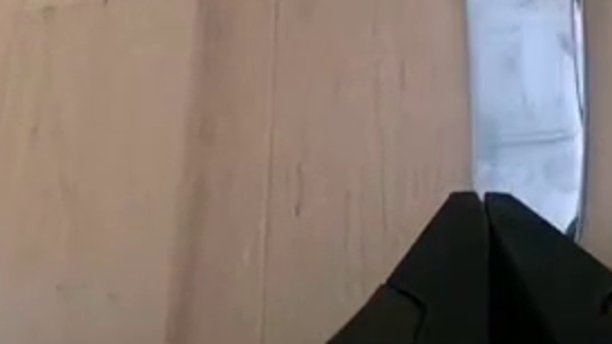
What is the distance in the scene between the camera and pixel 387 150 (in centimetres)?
13.0

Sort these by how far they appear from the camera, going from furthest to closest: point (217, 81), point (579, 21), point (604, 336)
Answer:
point (217, 81)
point (579, 21)
point (604, 336)

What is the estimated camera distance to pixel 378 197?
5.09 inches

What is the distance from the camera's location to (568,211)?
0.11 metres

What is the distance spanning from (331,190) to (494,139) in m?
0.03

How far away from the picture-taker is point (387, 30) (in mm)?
134

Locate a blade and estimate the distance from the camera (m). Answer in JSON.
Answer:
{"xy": [523, 34], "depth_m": 0.121}

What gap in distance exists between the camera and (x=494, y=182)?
0.389ft

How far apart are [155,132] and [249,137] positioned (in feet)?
0.06

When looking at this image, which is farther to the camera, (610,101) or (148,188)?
(148,188)

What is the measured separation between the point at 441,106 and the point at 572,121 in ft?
0.08

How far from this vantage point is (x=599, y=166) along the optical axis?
0.391 ft

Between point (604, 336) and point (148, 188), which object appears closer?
point (604, 336)

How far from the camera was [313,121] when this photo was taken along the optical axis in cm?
13.6

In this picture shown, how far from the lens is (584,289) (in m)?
0.07

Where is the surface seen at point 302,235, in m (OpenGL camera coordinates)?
(0.000, -0.011, -0.133)

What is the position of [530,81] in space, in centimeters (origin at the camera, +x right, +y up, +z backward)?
(3.8, 1.5, -11.9)
